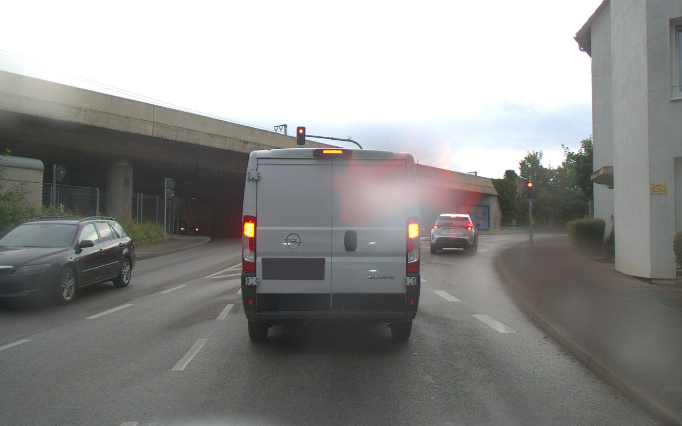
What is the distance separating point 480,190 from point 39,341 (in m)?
64.4

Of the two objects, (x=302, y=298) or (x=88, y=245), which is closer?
(x=302, y=298)

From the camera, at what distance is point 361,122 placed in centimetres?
3606

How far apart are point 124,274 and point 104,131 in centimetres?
2332

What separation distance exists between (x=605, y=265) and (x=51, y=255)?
1328 cm

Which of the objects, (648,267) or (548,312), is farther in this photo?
(648,267)

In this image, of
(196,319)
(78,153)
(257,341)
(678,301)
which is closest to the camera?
(257,341)

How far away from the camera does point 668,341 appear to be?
677cm

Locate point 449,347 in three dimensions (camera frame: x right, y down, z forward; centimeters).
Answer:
(125, 147, 692)

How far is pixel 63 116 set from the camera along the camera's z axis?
30704 mm

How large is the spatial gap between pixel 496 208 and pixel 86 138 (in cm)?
5079

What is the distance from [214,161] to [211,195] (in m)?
26.5

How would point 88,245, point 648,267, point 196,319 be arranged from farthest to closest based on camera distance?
point 648,267 → point 88,245 → point 196,319

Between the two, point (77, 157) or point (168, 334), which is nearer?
point (168, 334)

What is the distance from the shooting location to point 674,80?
40.6ft

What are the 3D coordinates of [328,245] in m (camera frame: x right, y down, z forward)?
(-0.14, 0.34, 6.72)

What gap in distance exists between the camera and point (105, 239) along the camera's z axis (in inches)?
529

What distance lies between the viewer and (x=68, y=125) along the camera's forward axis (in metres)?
32.3

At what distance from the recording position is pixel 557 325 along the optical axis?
796 centimetres

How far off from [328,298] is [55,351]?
10.3 ft

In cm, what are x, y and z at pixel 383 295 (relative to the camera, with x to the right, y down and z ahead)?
(48, 87, 672)

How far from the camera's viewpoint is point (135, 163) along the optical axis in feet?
125

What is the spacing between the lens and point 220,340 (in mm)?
7391
